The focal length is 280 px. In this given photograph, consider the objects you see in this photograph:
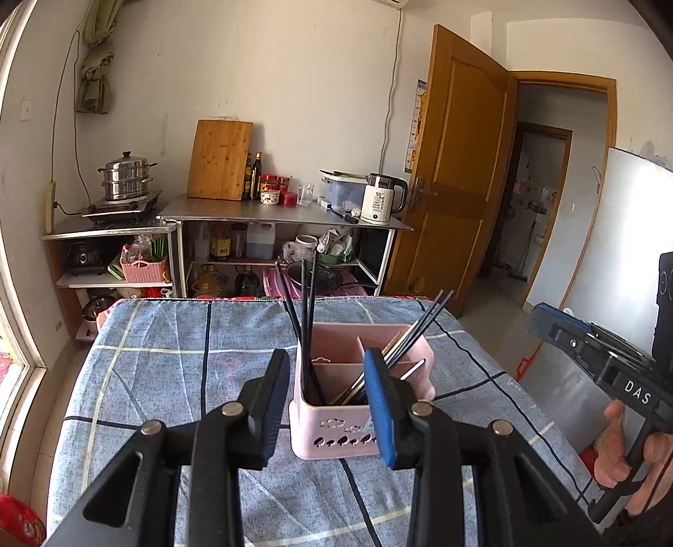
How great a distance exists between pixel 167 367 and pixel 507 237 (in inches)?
151.25

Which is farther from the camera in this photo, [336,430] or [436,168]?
[436,168]

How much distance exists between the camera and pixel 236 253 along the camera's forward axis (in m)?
1.46

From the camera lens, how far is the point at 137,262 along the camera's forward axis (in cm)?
95.9

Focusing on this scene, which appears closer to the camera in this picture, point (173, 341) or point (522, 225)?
point (173, 341)

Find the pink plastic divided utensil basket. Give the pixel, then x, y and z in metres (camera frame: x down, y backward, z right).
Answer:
(329, 425), at (0.155, -0.252, -0.006)

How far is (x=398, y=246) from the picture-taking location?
1528 mm

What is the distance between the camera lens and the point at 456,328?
0.60 metres

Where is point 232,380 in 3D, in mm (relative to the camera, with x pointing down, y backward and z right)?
(152, -354, -147)

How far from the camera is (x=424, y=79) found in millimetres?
1460

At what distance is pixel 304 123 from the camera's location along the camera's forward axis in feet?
4.56

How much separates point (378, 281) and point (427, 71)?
1.48 m

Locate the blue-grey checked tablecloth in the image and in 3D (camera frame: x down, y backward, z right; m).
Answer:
(159, 381), at (0.154, -0.318, -0.256)

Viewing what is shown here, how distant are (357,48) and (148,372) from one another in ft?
5.94

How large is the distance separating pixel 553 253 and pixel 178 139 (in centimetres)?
321.1

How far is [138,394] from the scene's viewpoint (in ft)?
0.92

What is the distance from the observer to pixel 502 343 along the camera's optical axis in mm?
1849

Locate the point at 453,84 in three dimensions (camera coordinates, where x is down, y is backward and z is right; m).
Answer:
(-1.059, -1.175, 0.659)
